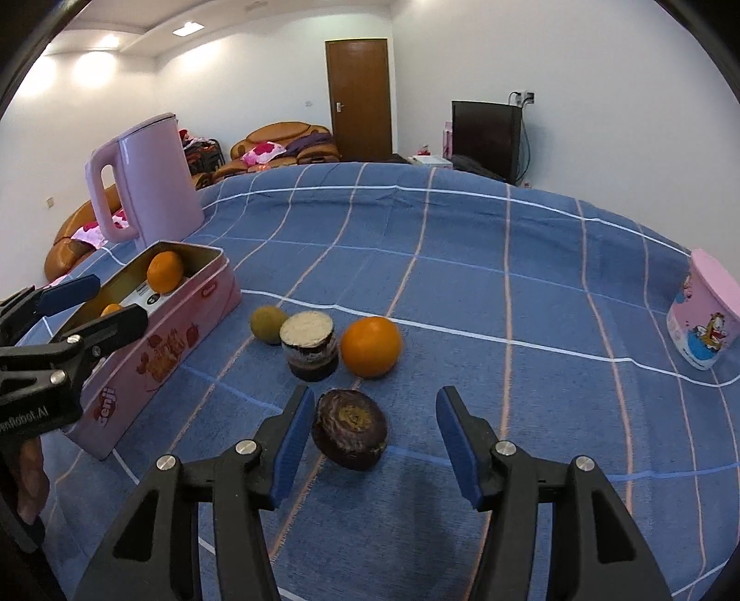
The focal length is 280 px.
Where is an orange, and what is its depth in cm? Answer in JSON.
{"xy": [370, 346], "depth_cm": 15.6}
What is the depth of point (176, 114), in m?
2.610
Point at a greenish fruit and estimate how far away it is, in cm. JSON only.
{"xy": [268, 323], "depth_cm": 18.3}
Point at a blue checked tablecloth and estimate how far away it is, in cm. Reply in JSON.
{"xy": [462, 259], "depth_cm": 25.9}
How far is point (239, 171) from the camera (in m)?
2.694
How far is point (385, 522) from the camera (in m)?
0.105
